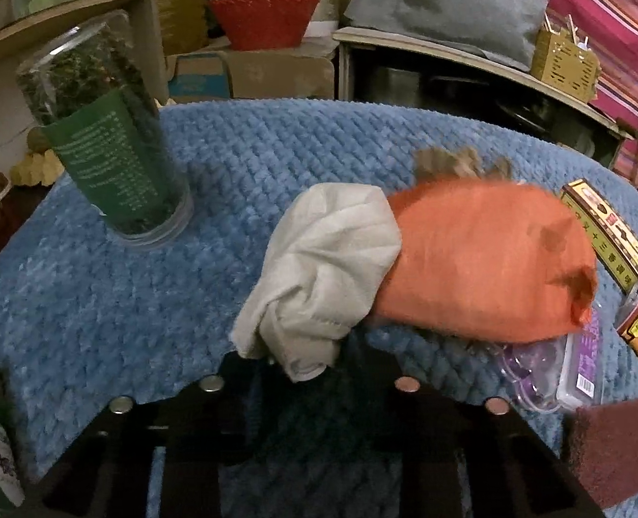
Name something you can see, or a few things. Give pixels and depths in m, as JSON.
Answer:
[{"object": "crumpled grey-white tissue", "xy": [319, 280], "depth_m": 0.092}, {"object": "orange bag", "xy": [485, 259], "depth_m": 0.104}]

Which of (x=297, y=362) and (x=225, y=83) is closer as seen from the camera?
(x=297, y=362)

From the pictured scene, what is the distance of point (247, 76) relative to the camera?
0.469m

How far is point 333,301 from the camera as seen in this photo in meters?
0.093

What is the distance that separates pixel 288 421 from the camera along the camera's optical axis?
100mm

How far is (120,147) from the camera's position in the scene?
0.343ft

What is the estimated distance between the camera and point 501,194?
118 millimetres

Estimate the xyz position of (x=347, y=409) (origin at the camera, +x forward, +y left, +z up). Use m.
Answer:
(0.104, -0.011, -0.057)

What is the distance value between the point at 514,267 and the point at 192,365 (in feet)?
0.442

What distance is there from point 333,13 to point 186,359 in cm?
85.2

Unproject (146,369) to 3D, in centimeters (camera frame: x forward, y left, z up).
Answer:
(10.8, 7.3, -4.7)

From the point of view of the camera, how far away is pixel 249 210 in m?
0.172

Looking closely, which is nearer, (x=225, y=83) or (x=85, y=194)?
(x=85, y=194)

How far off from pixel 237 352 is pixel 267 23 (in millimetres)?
598

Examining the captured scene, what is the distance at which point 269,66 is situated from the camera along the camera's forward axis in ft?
1.478

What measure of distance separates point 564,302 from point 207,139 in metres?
0.261

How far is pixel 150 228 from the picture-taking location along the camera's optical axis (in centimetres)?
14.8

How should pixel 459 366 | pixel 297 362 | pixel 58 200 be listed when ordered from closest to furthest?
pixel 297 362, pixel 459 366, pixel 58 200
